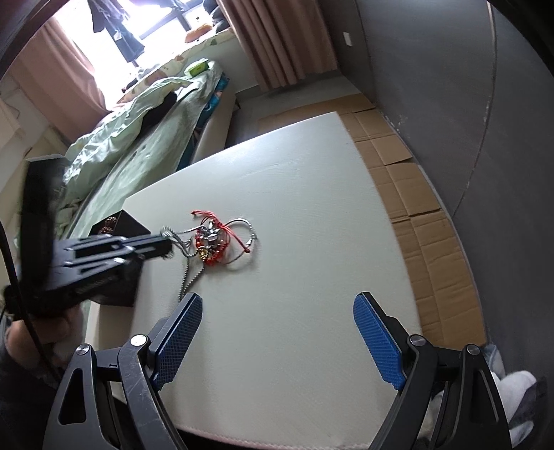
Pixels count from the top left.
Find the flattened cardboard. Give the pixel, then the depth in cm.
[409, 177], 67.3 cm
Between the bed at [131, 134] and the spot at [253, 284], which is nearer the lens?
The spot at [253, 284] is closer.
